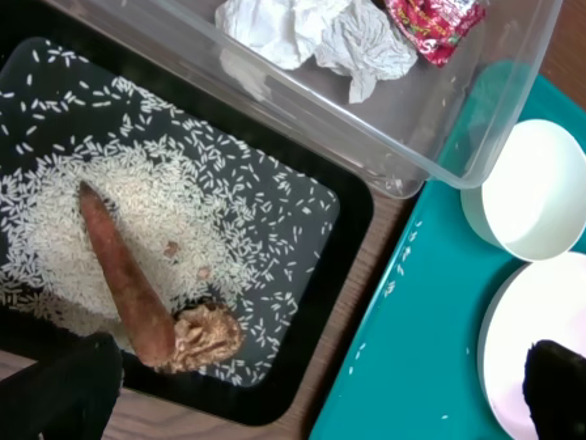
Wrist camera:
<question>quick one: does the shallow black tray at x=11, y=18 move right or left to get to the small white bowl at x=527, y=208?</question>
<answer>right</answer>
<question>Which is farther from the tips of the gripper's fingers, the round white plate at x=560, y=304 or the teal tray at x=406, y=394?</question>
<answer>round white plate</answer>
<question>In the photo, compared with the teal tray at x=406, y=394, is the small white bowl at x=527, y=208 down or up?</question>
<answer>up</answer>
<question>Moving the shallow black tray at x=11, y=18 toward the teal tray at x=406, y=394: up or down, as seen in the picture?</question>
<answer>down</answer>
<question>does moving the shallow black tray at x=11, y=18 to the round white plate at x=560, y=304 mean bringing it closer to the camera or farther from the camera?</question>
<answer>farther</answer>
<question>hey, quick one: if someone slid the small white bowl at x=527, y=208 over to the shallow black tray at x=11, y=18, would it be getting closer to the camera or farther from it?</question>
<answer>closer</answer>
